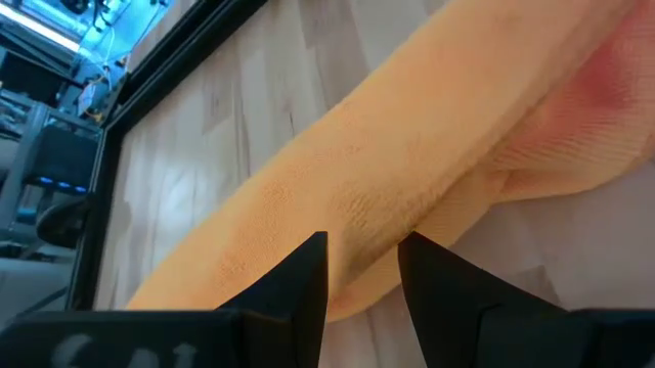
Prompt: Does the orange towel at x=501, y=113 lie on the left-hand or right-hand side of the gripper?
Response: Right!

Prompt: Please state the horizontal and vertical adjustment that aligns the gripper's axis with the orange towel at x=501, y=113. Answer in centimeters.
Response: Shift 4.6 cm to the right and 4.1 cm up.

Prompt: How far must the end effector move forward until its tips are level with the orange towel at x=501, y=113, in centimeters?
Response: About 1.4 cm, forward only.

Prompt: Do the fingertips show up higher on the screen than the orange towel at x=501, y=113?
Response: No.

